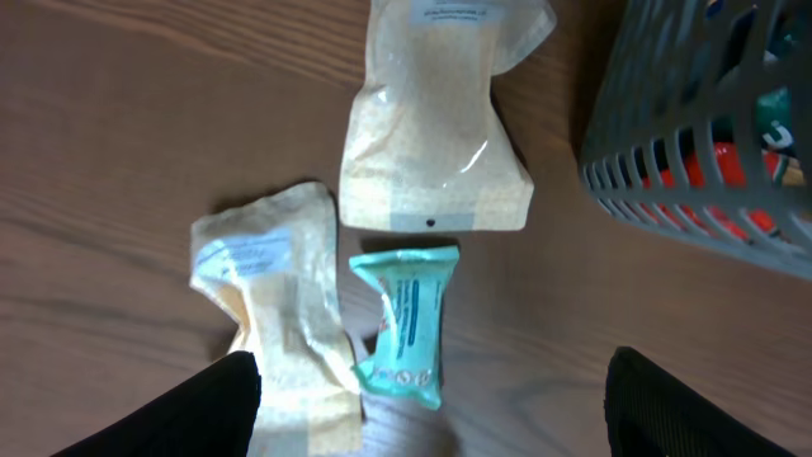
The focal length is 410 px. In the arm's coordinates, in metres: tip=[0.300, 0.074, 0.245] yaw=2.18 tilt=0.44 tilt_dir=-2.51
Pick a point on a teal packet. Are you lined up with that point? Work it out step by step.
Teal packet: at (407, 273)
Where the gripper would land: (410, 269)
Offset right in the picture ≈ -0.002 m
Offset up in the picture ≈ -0.003 m
Picture right, in the arm's axes = (cos(yaw), sin(yaw)) = (cos(2.18), sin(2.18)) = (-0.572, 0.820)
Picture up, in the arm's axes = (-sin(yaw), cos(yaw)) = (-0.820, -0.572)
Move = offset right × picture right + offset up × picture up = -0.002 × (-0.572, 0.820) + (-0.003) × (-0.820, -0.572) = (0.004, 0.000) m
Goal = tip + move = (0.300, 0.074) + (0.004, 0.000) = (0.304, 0.074) m
Distance to move = √(0.004² + 0.000²) = 0.004 m
Lined up (within 0.02 m)? 0.004 < 0.02, so yes
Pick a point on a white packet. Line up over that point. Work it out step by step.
White packet: at (435, 178)
Where the gripper would land: (410, 269)
Offset right in the picture ≈ 0.018 m
Offset up in the picture ≈ 0.070 m
Picture right, in the arm's axes = (cos(yaw), sin(yaw)) = (cos(2.18), sin(2.18)) = (-0.572, 0.820)
Picture up, in the arm's axes = (-sin(yaw), cos(yaw)) = (-0.820, -0.572)
Move = offset right × picture right + offset up × picture up = 0.018 × (-0.572, 0.820) + 0.070 × (-0.820, -0.572) = (-0.068, -0.025) m
Goal = tip + move = (0.300, 0.074) + (-0.068, -0.025) = (0.232, 0.049) m
Distance to move = √((-0.068)² + (-0.025)²) = 0.072 m
Lined up before moving (within 0.02 m)? 0.072 ≥ 0.02, so no
